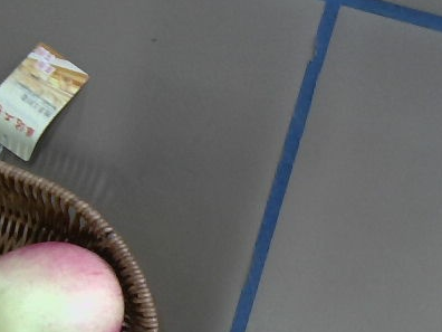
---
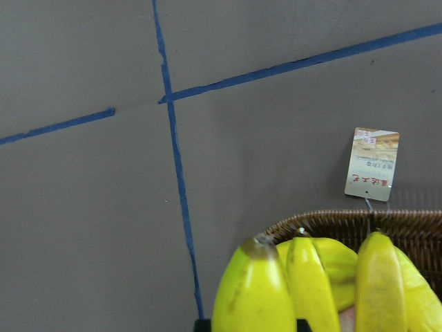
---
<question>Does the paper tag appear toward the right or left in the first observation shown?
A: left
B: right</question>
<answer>A</answer>
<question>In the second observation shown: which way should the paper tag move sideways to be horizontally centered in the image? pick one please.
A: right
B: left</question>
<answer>B</answer>
